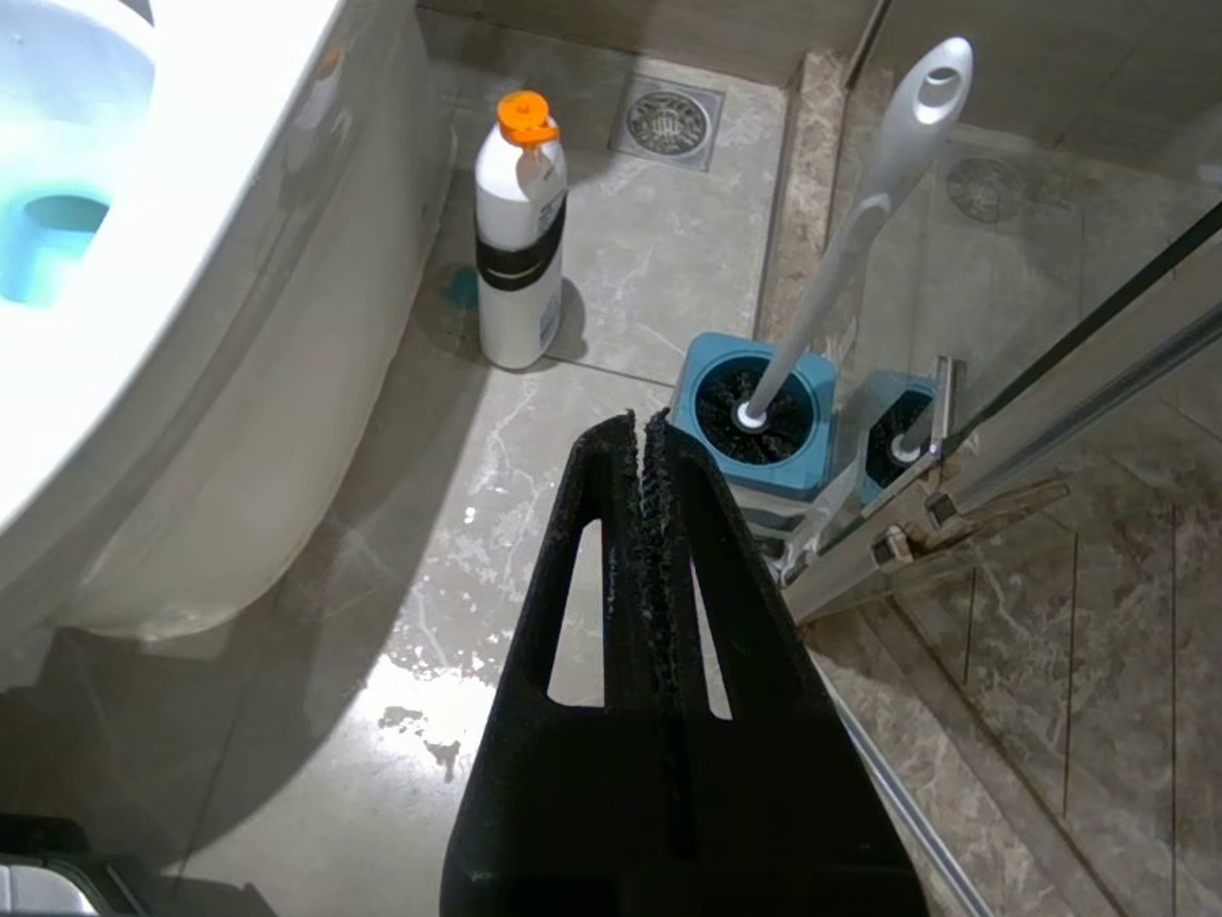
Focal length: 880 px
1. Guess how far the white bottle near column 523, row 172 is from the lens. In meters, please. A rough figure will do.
Around 0.52 meters.
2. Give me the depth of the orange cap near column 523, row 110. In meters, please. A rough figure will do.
Around 0.50 meters.
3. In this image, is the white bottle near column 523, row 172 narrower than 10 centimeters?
Yes.
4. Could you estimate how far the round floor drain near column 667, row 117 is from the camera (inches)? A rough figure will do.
Around 33 inches.
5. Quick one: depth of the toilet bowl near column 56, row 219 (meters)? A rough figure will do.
Around 0.53 meters.
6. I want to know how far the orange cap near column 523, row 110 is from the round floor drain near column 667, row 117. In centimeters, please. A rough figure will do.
Around 38 centimeters.
